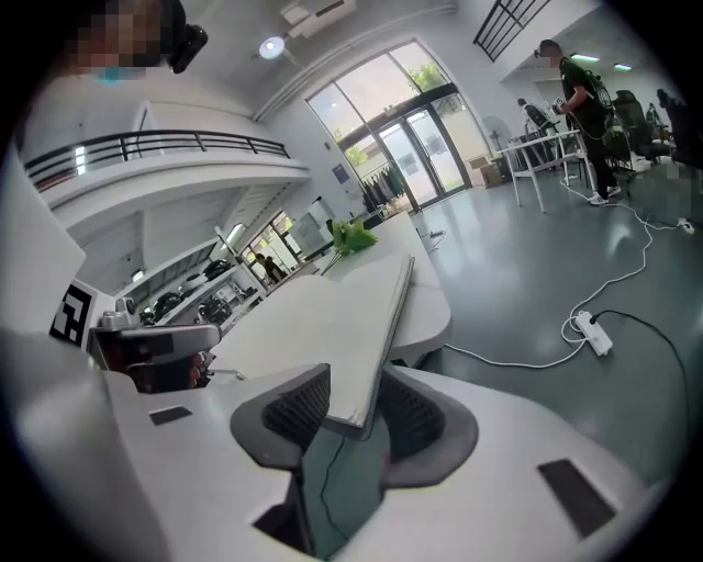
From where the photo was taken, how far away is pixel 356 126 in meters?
3.40

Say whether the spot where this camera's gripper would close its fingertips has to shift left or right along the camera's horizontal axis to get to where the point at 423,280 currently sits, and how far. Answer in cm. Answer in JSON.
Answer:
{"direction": "right", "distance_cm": 9.0}

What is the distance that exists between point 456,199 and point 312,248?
4.05m

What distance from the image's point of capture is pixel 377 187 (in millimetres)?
3795

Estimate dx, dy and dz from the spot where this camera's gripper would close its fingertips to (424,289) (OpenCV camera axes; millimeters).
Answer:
(85, -44, 75)

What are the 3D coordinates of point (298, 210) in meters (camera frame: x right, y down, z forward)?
(-1.735, -2.128, 4.584)

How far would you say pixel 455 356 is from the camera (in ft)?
2.79

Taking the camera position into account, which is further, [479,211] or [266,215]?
[266,215]

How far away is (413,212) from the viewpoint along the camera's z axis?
4.26 m

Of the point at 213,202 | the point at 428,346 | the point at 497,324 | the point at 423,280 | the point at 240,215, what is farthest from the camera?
the point at 240,215

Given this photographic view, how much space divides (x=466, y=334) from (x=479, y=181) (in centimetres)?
418.5

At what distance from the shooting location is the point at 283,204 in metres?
4.57

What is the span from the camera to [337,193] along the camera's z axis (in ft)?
13.71

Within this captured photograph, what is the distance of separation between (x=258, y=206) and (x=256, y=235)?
4.481 ft

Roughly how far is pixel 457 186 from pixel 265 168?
4605 mm

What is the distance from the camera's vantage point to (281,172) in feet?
9.80

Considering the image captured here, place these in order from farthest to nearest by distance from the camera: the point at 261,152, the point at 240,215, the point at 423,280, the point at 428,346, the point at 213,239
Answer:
1. the point at 240,215
2. the point at 261,152
3. the point at 213,239
4. the point at 423,280
5. the point at 428,346

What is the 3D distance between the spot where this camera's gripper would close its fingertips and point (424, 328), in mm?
73

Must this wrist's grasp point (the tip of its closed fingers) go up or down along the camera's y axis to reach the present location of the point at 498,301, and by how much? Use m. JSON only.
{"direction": "down", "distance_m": 0.081}

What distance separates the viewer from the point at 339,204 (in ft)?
14.12

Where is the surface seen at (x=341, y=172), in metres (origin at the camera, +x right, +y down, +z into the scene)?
(-0.404, -2.853, 3.899)

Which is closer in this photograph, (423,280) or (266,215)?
(423,280)

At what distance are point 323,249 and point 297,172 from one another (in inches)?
118.48

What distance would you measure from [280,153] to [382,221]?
4.02 m

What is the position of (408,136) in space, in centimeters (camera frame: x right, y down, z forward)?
(132.3, -372.3, 336.5)

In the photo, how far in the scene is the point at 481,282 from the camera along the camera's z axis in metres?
1.14

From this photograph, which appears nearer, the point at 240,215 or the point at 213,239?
the point at 213,239
